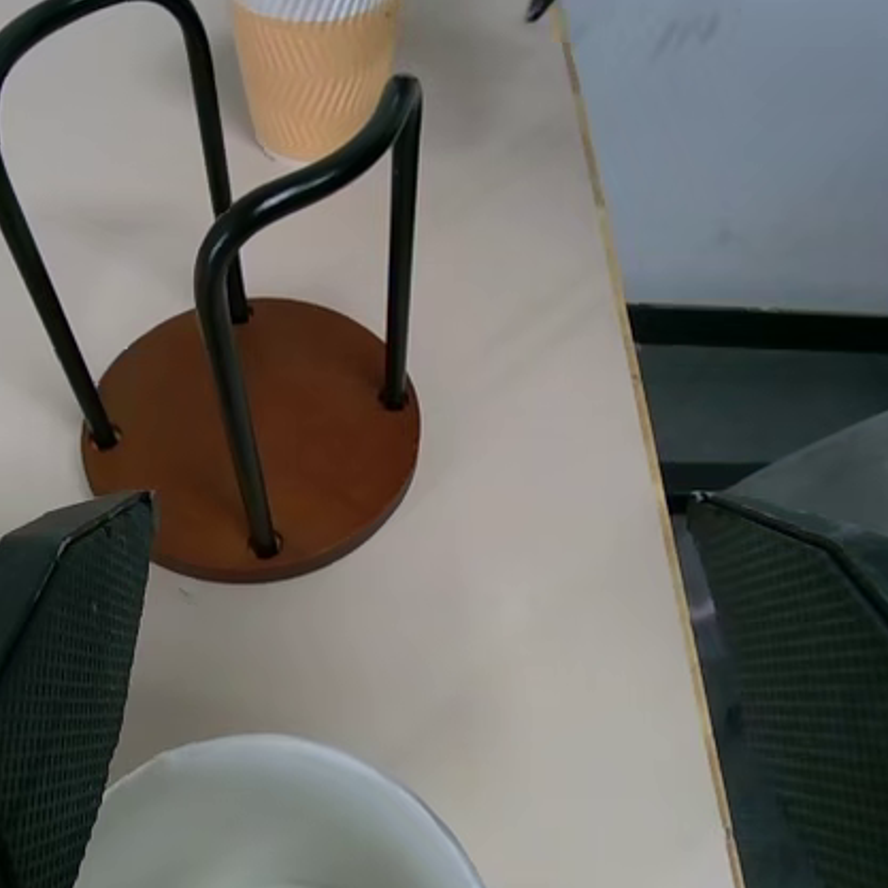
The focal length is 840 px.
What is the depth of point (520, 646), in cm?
23.4
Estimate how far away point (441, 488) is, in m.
0.262
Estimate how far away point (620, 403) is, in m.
0.278
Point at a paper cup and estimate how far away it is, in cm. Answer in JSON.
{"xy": [316, 3], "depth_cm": 29.0}
